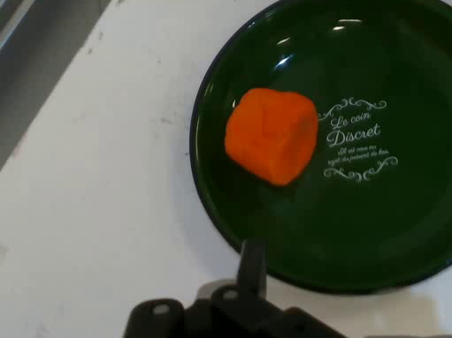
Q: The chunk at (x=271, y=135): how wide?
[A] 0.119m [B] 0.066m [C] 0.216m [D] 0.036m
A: [B]
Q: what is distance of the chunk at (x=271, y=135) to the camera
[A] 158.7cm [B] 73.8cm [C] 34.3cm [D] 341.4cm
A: [C]
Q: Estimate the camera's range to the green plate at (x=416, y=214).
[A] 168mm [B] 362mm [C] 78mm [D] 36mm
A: [B]
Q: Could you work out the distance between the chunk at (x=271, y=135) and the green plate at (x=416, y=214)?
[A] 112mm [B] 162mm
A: [A]
